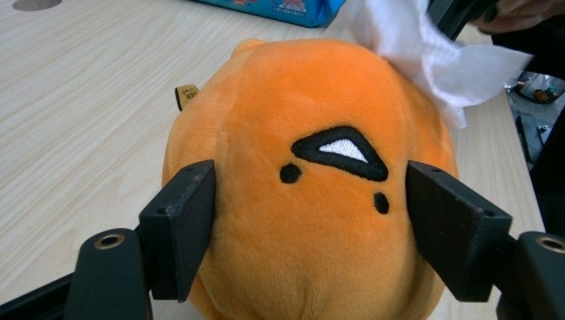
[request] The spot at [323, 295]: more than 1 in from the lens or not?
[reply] yes
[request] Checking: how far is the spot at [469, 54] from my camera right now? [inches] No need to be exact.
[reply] 4 in
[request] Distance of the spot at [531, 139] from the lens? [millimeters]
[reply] 1168 mm
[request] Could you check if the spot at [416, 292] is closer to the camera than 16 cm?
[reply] yes
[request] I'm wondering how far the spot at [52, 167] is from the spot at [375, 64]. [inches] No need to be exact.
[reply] 8 in
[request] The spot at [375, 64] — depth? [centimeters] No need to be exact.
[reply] 10 cm
